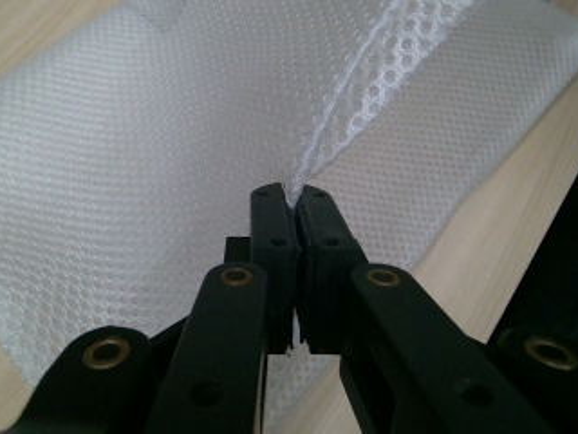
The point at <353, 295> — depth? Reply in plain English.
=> About 7.6 cm from the camera.
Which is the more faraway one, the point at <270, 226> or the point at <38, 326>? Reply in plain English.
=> The point at <38, 326> sits farther back.
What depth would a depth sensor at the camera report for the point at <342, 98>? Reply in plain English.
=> Looks like 13.4 cm.
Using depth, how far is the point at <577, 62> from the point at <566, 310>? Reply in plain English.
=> The distance is about 14.2 cm.
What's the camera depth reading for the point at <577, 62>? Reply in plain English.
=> About 23.6 cm from the camera.
